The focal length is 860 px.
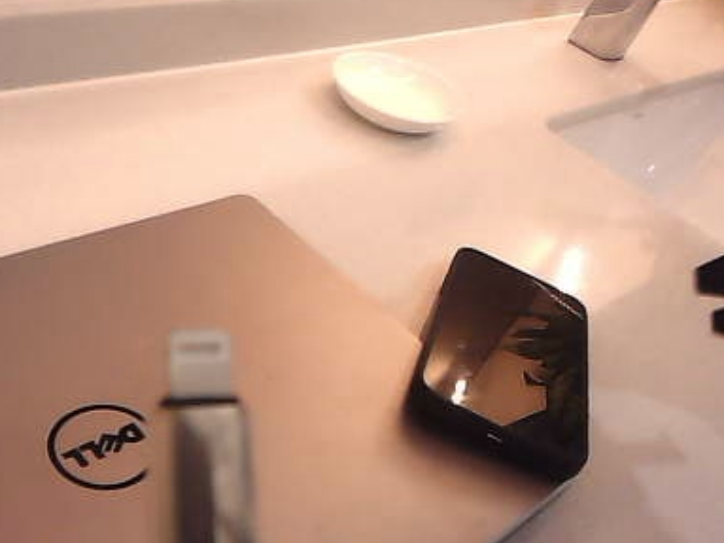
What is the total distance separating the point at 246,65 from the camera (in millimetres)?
642

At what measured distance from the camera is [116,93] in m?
0.556

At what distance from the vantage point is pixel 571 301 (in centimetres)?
47.9

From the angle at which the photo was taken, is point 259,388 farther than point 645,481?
No

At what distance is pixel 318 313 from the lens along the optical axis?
0.405 metres

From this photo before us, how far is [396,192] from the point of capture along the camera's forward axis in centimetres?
56.0

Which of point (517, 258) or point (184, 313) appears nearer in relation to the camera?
point (184, 313)

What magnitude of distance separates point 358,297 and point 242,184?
0.432ft

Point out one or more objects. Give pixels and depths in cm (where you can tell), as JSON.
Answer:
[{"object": "cable", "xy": [201, 477]}, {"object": "sunken basin", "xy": [679, 133], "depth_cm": 79.0}, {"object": "white dish", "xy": [390, 89], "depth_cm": 66.5}]

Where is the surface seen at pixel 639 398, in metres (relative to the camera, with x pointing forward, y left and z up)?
(0.461, -0.146, -0.067)

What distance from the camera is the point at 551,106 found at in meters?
0.744

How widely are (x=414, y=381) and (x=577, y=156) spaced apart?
1.202ft

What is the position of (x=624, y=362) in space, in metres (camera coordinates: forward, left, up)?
(0.482, -0.144, -0.050)

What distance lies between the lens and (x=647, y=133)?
30.26 inches

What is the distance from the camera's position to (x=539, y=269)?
1.750ft

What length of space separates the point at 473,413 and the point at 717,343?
23.0cm

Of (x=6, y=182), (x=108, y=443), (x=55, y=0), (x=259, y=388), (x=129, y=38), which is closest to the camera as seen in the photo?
(x=108, y=443)

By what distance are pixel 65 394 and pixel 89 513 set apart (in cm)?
5.6
